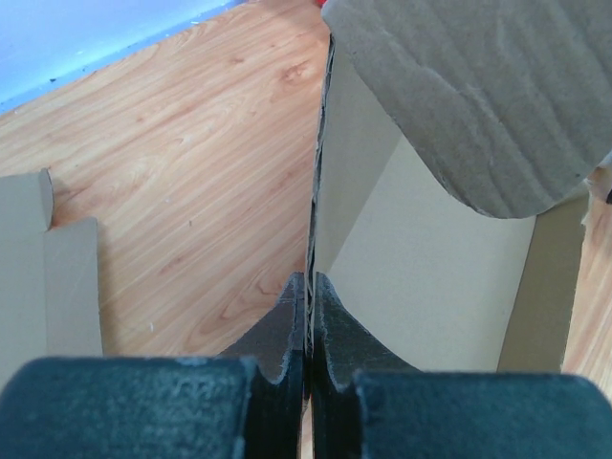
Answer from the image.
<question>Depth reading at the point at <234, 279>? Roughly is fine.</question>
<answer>0.37 m</answer>
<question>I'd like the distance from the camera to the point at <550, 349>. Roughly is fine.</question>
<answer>0.31 m</answer>
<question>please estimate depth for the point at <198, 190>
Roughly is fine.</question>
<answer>0.41 m</answer>
